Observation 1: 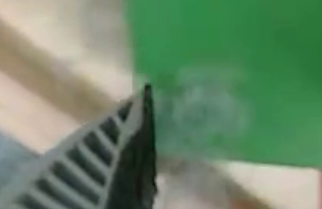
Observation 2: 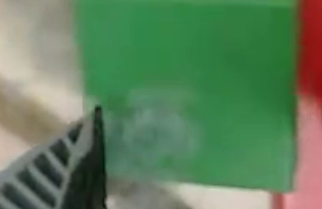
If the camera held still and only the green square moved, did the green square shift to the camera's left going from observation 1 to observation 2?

yes

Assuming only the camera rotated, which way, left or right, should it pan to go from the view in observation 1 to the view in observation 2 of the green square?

right

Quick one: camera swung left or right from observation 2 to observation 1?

left

